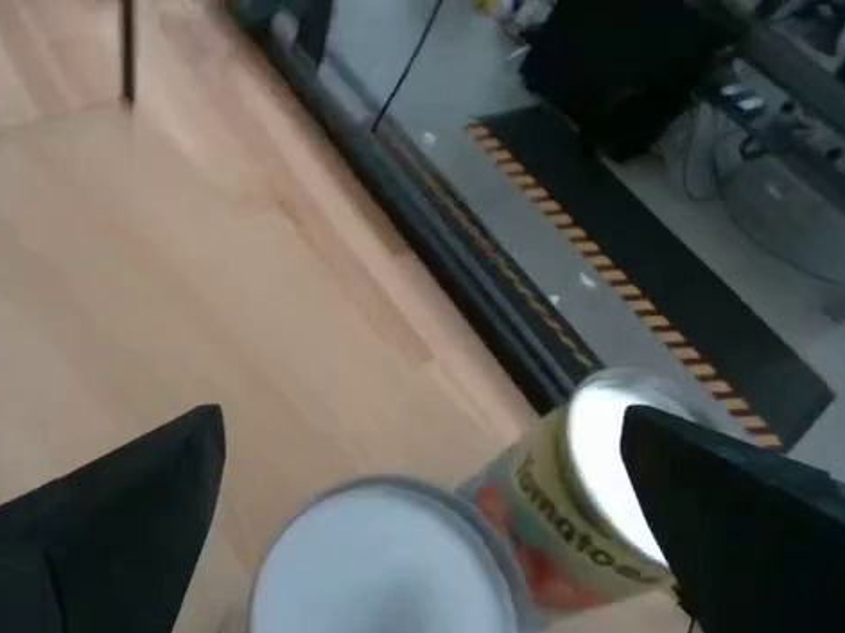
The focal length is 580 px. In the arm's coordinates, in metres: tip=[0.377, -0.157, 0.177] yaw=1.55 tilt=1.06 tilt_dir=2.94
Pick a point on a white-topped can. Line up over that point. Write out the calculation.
White-topped can: pixel (379, 565)
Spot straight below the gripper: (363, 513)
Error right in the picture ≈ 0.004 m
Error up in the picture ≈ -0.012 m
Picture right, in the arm's axes = (cos(yaw), sin(yaw)) = (cos(1.55), sin(1.55)) = (0.021, 1.000)
Picture up, in the arm's axes = (-sin(yaw), cos(yaw)) = (-1.000, 0.021)
Move = error right * picture right + error up * picture up = 0.004 * (0.021, 1.000) + (-0.012) * (-1.000, 0.021) = (0.012, 0.004) m
New position = tip + move = (0.377, -0.157) + (0.012, 0.004) = (0.389, -0.153) m
Distance to move = sqrt(0.012^2 + 0.004^2) = 0.013 m
Lined up to begin with (within 0.02 m)? 0.013 < 0.02, so yes
